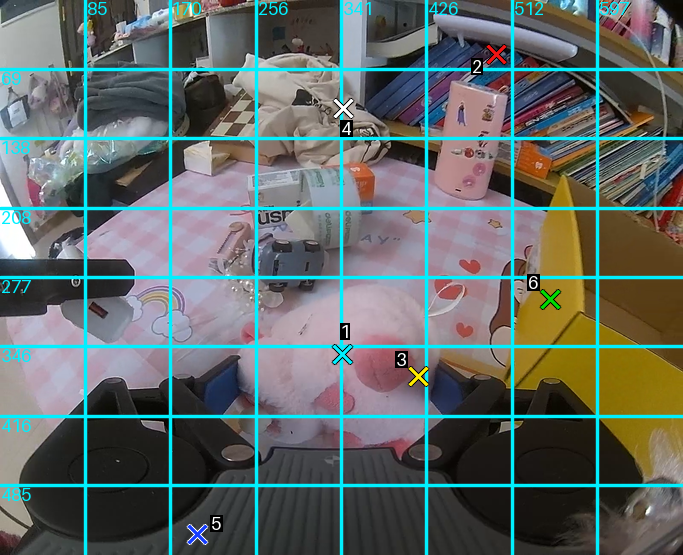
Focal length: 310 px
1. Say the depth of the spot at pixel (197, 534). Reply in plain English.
1.3 inches.
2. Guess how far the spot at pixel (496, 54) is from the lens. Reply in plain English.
Its depth is about 14.9 inches.
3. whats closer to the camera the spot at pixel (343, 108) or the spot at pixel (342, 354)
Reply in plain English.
The spot at pixel (342, 354) is closest.
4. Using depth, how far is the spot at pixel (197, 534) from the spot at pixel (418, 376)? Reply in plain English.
Around 3.5 inches.
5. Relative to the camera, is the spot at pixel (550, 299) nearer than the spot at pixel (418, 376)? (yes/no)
no
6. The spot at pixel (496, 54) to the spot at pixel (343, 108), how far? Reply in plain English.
~11.4 inches
